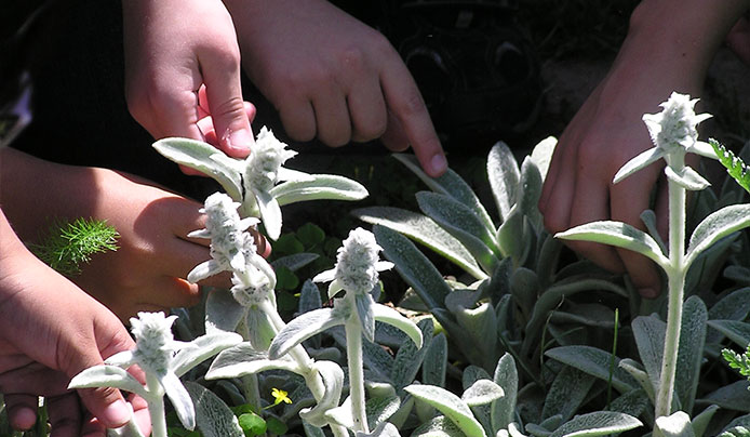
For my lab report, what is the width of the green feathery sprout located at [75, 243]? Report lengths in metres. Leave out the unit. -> 0.026
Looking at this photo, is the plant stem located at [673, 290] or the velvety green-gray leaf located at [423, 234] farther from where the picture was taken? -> velvety green-gray leaf
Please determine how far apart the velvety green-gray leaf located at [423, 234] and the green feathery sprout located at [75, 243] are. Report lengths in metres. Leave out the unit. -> 0.225
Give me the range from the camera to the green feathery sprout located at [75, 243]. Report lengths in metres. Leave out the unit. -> 0.697
